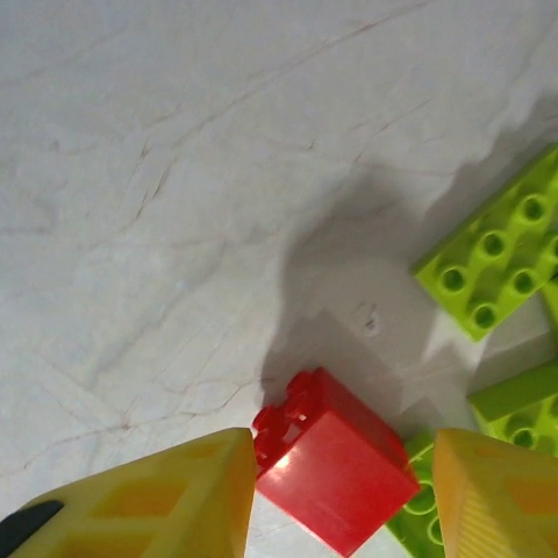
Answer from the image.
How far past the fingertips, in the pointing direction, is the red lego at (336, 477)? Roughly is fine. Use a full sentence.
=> Along where the gripper points, the separation between its tips and the red lego at (336, 477) is 2 centimeters.
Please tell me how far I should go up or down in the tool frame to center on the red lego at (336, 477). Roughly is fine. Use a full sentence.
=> In the gripper's frame, the red lego at (336, 477) sits relative to its pointing line, up or down, at 3 centimeters down.
